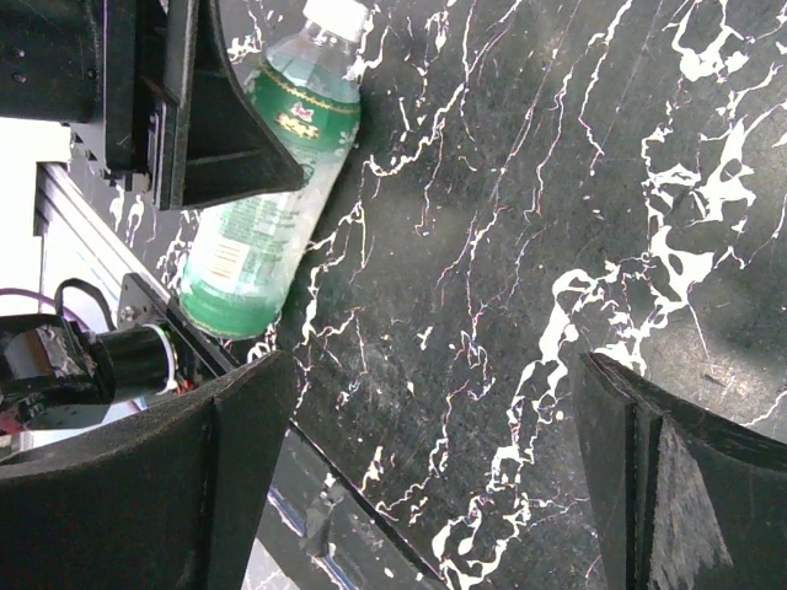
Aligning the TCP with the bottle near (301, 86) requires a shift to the left.
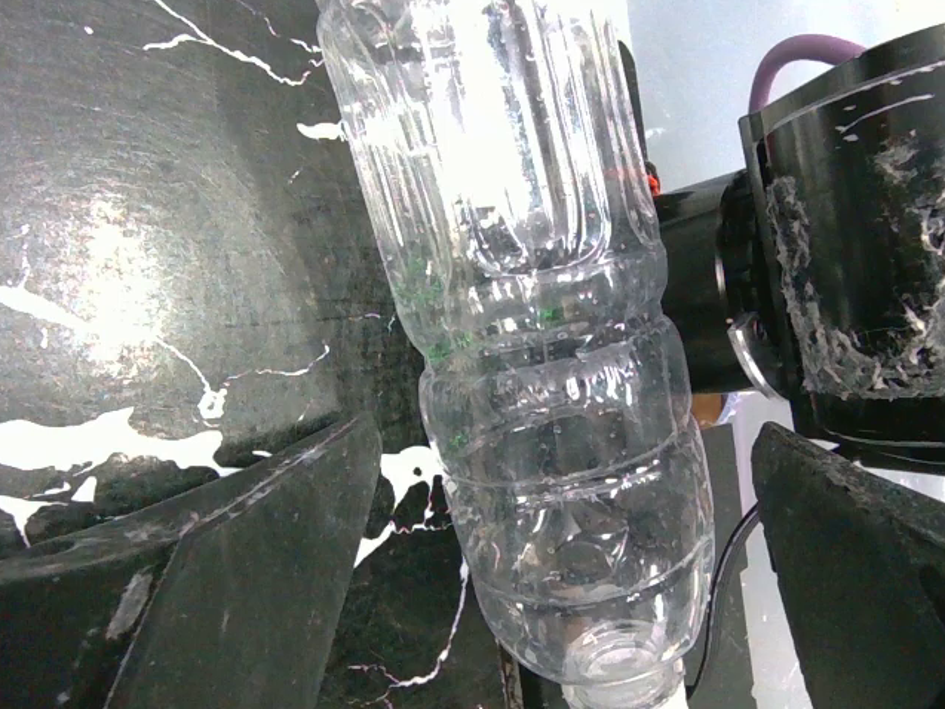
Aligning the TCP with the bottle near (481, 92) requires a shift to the left.
